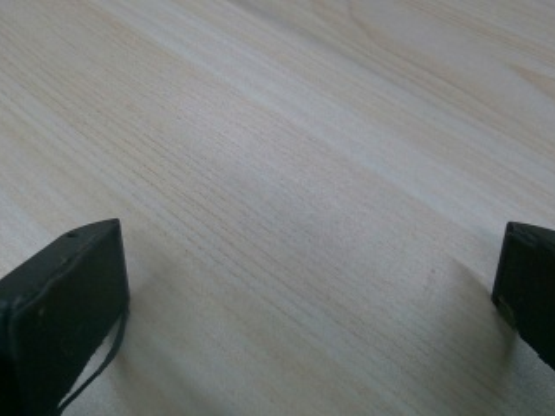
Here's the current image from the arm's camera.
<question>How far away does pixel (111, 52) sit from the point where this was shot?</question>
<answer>~13.9 cm.</answer>
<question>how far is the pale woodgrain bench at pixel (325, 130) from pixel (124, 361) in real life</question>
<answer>~8.8 cm.</answer>
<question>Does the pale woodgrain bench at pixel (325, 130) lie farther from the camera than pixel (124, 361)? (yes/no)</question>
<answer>Yes.</answer>
